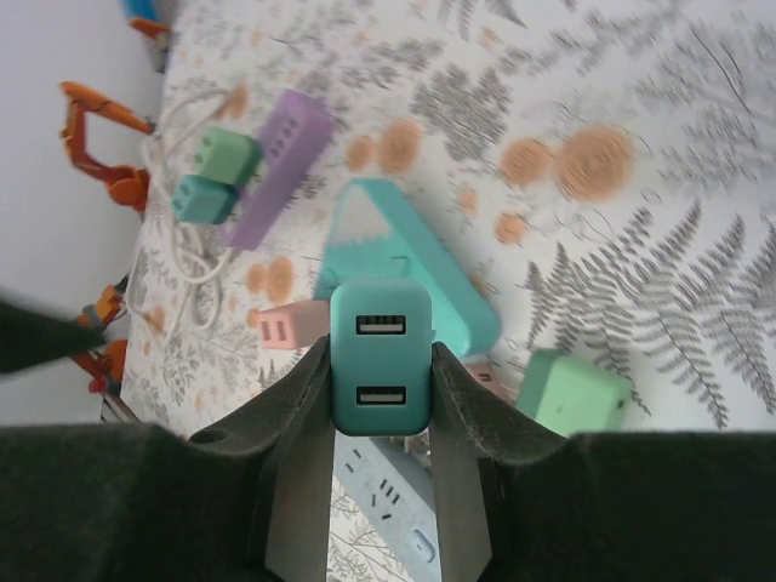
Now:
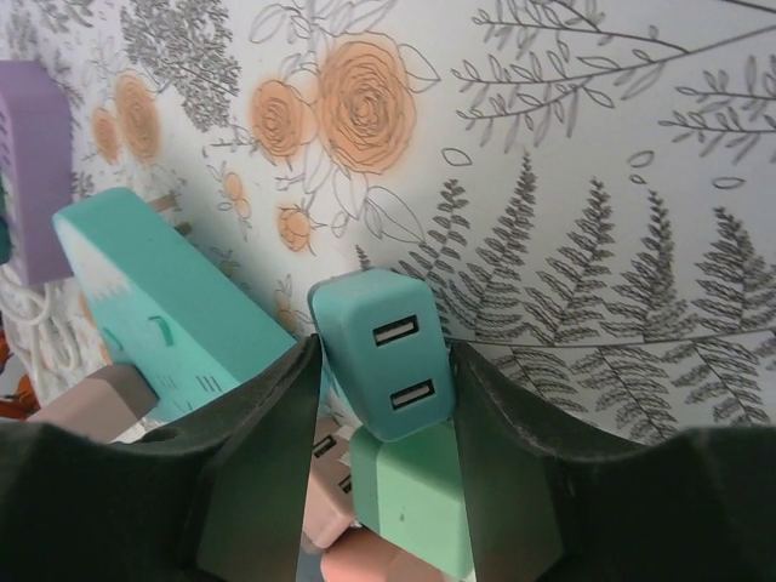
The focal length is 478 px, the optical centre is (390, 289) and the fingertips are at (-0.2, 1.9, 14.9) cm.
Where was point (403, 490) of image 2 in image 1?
[568, 388]
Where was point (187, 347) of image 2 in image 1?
[421, 280]
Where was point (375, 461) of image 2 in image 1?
[551, 365]
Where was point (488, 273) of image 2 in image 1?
[654, 264]
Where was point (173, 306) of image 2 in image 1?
[419, 252]
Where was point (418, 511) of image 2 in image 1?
[577, 402]
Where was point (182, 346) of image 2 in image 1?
[416, 279]
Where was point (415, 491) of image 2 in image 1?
[579, 389]
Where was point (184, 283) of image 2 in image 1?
[424, 243]
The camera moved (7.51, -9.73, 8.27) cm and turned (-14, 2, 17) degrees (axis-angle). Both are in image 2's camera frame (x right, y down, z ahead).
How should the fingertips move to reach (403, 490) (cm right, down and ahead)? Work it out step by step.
Match in image 1: (568, 388)
Lens distortion: small
With the camera's turn undone = (568, 388) rotated by (14, -2, -17) degrees = (552, 218)
Disparity in y = 218 - 490 = -272 px
Pixels from centre = 218 - 289 = -71 px
Depth = (focal length * move down - pixels from centre * move ahead) / disparity = (478 * (-9.73) - (-71) * 8.27) / (-272) = (-4650.94 - (-587.17)) / (-272) = -4063.77 / (-272) = 14.9 cm
Right of the camera = (x - centre x) * depth / focal length = (403 - 390) * 14.9 / 478 = 0.4 cm
Down from the camera = (y - centre y) * depth / focal length = (490 - 289) * 14.9 / 478 = 6.3 cm
Offset = (right, down, depth) - fingertips = (0.4, 6.3, 14.9) - (-0.2, 1.9, 14.9) = (0.6, 4.4, 0.0) cm
Would closing now pinch that exact spot? no
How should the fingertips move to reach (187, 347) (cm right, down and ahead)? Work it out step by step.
Match in image 1: (421, 280)
Lens distortion: small
With the camera's turn undone = (421, 280) rotated by (14, -2, -17) degrees = (383, 155)
Disparity in x = 383 - 187 = 196 px
Pixels from centre = 383 - 390 = -7 px
Depth = (focal length * move right - pixels from centre * move ahead) / disparity = (478 * 7.51 - (-7) * 8.27) / 196 = (3589.78 - (-57.89)) / 196 = 3647.67 / 196 = 18.6 cm
Right of the camera = (x - centre x) * depth / focal length = (187 - 390) * 18.6 / 478 = -7.9 cm
Down from the camera = (y - centre y) * depth / focal length = (347 - 289) * 18.6 / 478 = 2.3 cm
Offset = (right, down, depth) - fingertips = (-7.9, 2.3, 18.6) - (-0.2, 1.9, 14.9) = (-7.7, 0.4, 3.7) cm
Would closing now pinch that exact spot? no
